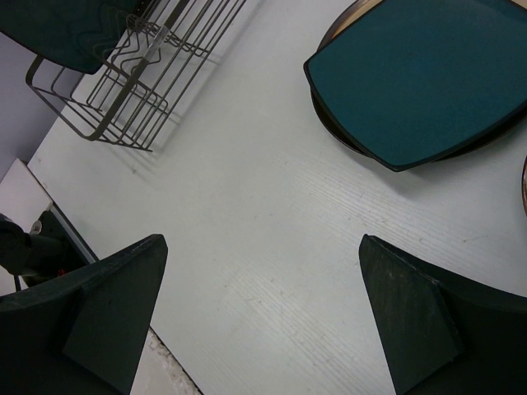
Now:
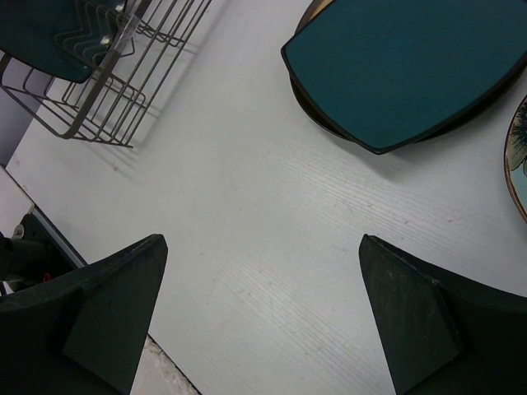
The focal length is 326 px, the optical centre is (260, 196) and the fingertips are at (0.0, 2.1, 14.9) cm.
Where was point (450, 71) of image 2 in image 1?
[470, 94]
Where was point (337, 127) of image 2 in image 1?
[355, 142]
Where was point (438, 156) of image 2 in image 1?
[455, 176]
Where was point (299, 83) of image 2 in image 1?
[320, 98]
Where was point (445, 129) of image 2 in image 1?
[464, 150]
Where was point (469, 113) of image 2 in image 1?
[488, 135]
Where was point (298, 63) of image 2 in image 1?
[320, 79]
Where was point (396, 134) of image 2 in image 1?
[414, 153]
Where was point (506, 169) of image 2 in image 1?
[524, 193]
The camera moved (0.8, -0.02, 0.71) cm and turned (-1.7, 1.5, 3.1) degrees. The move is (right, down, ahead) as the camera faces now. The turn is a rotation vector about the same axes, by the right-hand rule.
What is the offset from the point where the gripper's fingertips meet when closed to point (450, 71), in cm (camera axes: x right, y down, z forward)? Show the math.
Match in image 1: (470, 94)
Lens distortion: small
Corrected for the turn = (470, 94) rotated by (1.7, -1.5, -3.1) degrees = (454, 74)
Disparity in x = 454 - 450 = 4 px, too small to triangulate
Depth ≈ 27.2 cm
Right of the camera ≈ 16.1 cm
Down from the camera ≈ -10.6 cm
Offset = (right, down, depth) - fingertips = (16.1, -10.6, 27.2) - (0.0, 2.1, 14.9) = (16.1, -12.7, 12.3) cm
Between the fingers? no
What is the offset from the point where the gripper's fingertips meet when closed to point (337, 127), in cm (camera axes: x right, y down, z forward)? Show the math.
Match in image 1: (355, 142)
Lens distortion: small
Corrected for the turn = (355, 142) rotated by (1.7, -1.5, -3.1) degrees = (343, 128)
Disparity in x = 343 - 337 = 6 px, too small to triangulate
Depth ≈ 29.7 cm
Right of the camera = (x - centre x) × depth / focal length = (337 - 260) × 29.7 / 326 = 7.0 cm
Down from the camera = (y - centre y) × depth / focal length = (127 - 196) × 29.7 / 326 = -6.3 cm
Offset = (right, down, depth) - fingertips = (7.0, -6.3, 29.7) - (0.0, 2.1, 14.9) = (7.0, -8.4, 14.8) cm
Between the fingers? no
